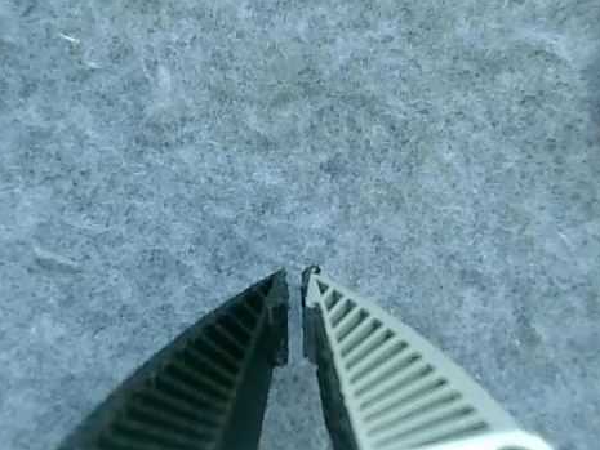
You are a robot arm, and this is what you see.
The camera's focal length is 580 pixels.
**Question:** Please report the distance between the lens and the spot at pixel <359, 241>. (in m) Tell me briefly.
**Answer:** Looks like 0.134 meters.

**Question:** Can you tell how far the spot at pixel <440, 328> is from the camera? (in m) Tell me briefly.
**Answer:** I'd estimate 0.132 meters.

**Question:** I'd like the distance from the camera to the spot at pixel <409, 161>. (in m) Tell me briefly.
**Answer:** Approximately 0.134 meters.

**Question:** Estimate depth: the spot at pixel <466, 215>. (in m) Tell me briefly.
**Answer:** About 0.133 meters from the camera.

